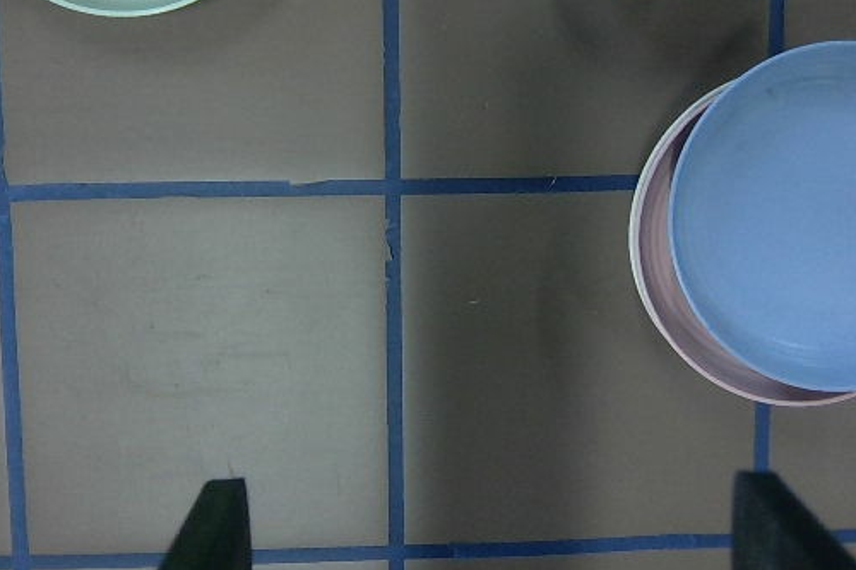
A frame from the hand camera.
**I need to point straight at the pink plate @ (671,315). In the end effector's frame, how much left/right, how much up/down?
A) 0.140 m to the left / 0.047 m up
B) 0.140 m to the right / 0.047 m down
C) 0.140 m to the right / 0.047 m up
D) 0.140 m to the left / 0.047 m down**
B)

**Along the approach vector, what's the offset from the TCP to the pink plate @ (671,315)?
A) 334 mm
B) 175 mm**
A)

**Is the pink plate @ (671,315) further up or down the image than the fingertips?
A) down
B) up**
B)

